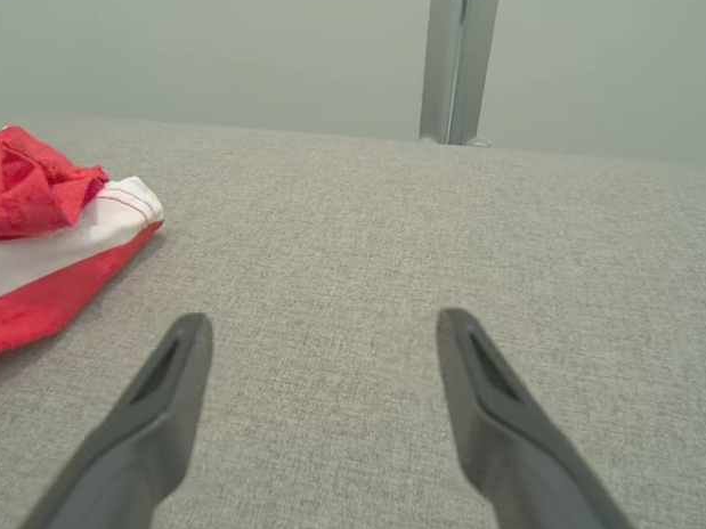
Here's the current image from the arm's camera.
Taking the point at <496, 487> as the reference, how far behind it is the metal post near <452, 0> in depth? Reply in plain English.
The metal post near <452, 0> is 56.4cm farther back.

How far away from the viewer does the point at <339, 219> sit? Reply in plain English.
Its depth is about 30.5cm.

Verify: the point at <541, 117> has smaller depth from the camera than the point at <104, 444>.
Nope.

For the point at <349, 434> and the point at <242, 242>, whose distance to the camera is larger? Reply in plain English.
the point at <242, 242>

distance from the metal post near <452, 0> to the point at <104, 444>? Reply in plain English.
66.8cm

